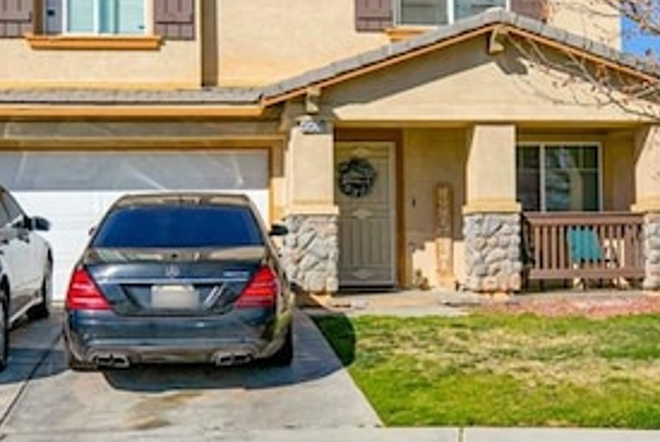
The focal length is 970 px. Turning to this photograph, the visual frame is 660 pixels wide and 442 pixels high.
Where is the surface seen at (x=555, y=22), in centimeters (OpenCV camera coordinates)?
(371, -325, 1631)

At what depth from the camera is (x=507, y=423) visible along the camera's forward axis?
22.1ft

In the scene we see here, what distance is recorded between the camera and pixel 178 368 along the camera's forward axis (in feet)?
29.0

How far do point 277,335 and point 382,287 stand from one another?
7881 mm

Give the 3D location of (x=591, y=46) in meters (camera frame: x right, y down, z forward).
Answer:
(3.58, -2.37, 13.55)

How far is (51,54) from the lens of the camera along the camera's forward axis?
49.2 ft

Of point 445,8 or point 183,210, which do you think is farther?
point 445,8

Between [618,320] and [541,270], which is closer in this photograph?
[618,320]

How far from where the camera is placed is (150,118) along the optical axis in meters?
14.2

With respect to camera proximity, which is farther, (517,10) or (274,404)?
(517,10)

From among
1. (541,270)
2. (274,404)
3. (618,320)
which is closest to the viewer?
(274,404)

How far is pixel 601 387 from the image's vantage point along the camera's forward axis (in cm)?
780

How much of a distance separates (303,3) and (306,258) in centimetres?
474

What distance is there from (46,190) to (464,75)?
20.9 ft

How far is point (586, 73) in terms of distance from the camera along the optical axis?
13.2 m

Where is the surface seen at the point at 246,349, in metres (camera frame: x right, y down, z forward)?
(-0.66, 1.01, 7.58)

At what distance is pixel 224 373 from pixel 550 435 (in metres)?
3.24

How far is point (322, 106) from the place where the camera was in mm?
13649

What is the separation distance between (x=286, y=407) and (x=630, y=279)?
27.7ft

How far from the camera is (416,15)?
53.1 feet

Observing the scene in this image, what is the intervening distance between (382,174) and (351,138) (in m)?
0.79

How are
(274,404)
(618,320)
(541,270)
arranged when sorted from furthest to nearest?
1. (541,270)
2. (618,320)
3. (274,404)

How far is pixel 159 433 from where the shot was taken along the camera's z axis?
6796 millimetres
